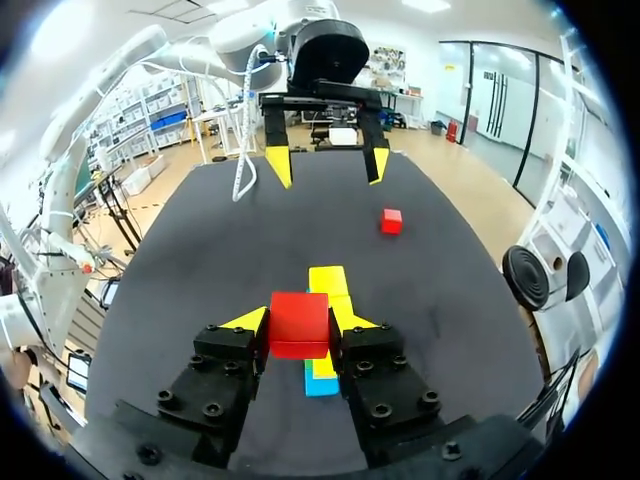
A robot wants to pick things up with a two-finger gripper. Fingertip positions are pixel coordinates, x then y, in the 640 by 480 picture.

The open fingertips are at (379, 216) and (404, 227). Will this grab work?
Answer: Yes

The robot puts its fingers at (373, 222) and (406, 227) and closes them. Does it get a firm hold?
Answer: Yes

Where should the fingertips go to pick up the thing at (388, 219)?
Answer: [[374, 223], [405, 227]]

